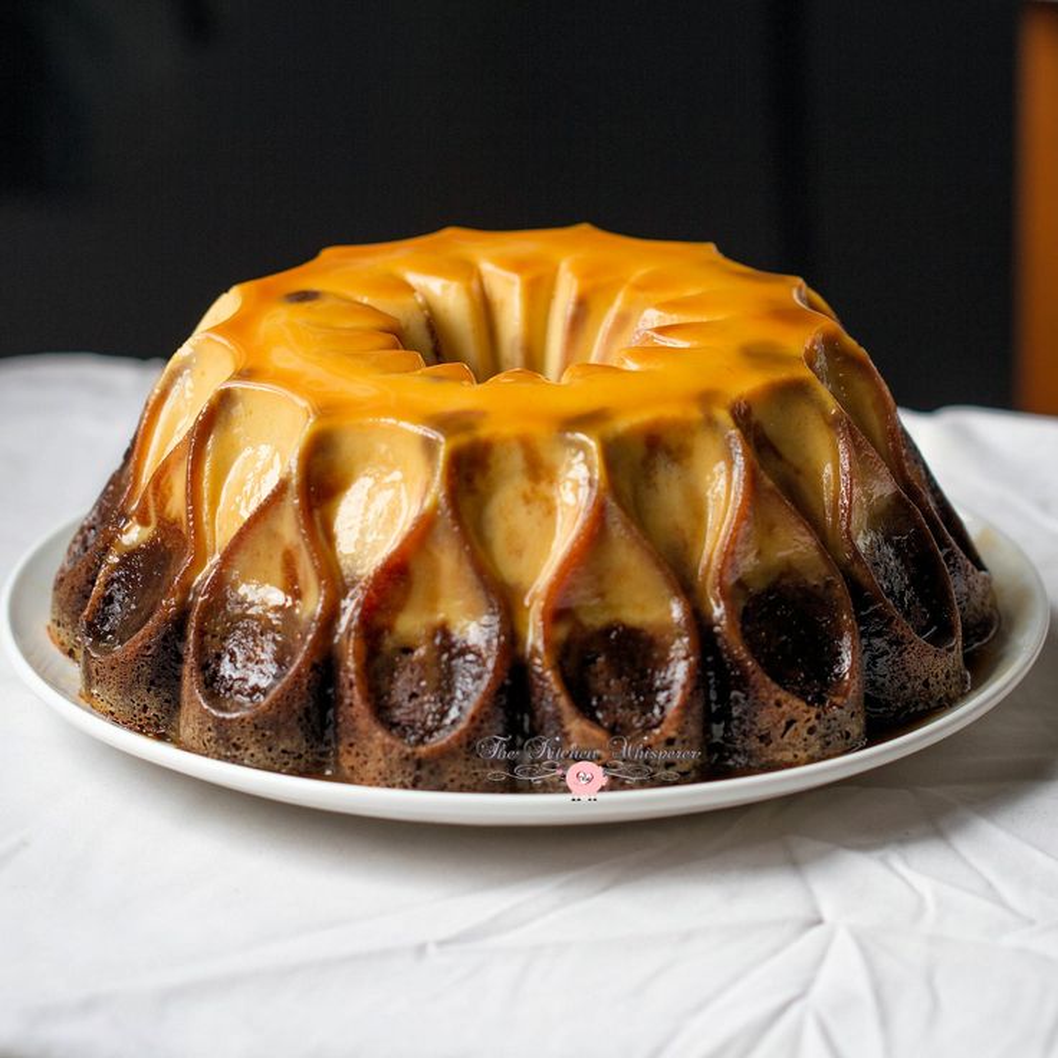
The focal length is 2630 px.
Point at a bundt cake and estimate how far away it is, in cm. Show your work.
Location: (518, 521)
Endpoints: (72, 542), (956, 521)
Span in pixels = √((956 - 72)² + (542 - 521)²) = 884 px
Real span ≈ 24.0 cm
Depth = focal length × real span / span in pixels = 2630 × 24.0 / 884 = 71.4 cm
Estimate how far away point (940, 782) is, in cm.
72.8
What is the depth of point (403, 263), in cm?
84.1
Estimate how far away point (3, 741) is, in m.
0.766
